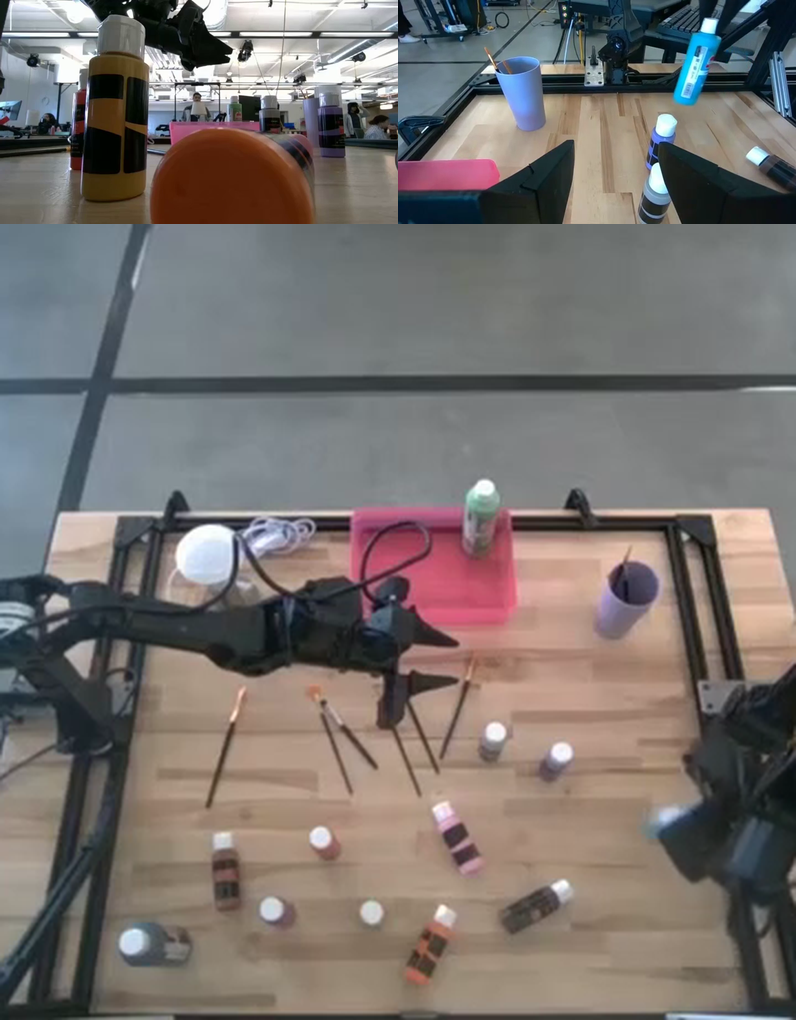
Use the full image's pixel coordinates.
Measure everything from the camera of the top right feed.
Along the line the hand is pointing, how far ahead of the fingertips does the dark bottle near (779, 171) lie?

approximately 6.2in

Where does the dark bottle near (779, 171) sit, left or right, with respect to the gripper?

right

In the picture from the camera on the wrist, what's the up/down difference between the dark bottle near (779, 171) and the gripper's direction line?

down 5.1in

